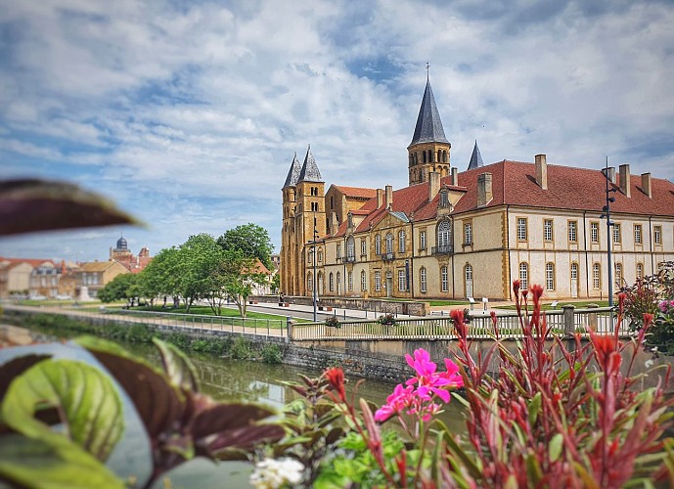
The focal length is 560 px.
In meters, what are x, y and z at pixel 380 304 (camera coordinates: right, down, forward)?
(2.60, 3.63, 33.69)

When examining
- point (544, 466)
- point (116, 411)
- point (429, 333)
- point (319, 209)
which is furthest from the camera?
point (319, 209)

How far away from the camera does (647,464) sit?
2.23m

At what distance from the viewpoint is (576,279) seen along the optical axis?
36469mm

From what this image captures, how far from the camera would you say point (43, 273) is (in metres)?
1.53

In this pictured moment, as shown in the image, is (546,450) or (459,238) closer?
(546,450)

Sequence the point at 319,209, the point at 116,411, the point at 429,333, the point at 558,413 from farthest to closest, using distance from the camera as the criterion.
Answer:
the point at 319,209
the point at 429,333
the point at 558,413
the point at 116,411

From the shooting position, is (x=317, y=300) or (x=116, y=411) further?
(x=317, y=300)

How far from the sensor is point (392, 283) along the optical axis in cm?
4641

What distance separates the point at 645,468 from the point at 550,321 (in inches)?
637

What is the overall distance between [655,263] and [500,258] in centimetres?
1286

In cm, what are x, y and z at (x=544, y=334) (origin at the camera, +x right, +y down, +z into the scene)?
(94, 41, 254)

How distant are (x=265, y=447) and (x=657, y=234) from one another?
144ft

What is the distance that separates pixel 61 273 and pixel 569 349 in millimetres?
15753

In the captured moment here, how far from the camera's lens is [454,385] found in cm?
241

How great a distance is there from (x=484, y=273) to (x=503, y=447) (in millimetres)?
35406

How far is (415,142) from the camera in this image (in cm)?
6650

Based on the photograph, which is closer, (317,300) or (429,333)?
(429,333)

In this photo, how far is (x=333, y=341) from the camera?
21672 mm

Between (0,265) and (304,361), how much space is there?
845 inches

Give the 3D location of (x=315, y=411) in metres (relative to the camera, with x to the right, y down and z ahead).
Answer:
(-0.09, 0.68, 2.29)

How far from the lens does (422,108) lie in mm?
67125

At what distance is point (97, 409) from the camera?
1175 mm
